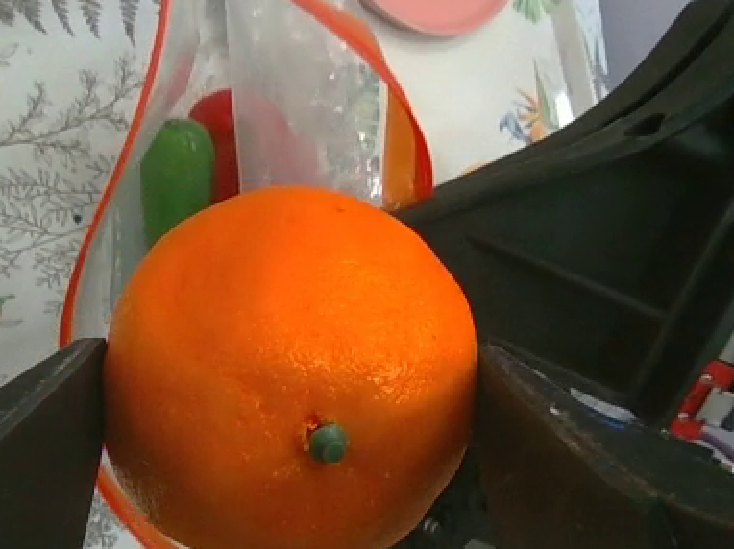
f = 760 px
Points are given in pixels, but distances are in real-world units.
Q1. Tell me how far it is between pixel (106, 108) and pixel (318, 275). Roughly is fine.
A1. They're about 25 cm apart.

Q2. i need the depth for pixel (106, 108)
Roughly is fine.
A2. Roughly 34 cm.

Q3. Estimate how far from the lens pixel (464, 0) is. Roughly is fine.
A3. It's 49 cm away.

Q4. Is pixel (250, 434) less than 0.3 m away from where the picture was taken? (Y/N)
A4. Y.

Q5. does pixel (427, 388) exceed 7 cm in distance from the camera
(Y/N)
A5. Y.

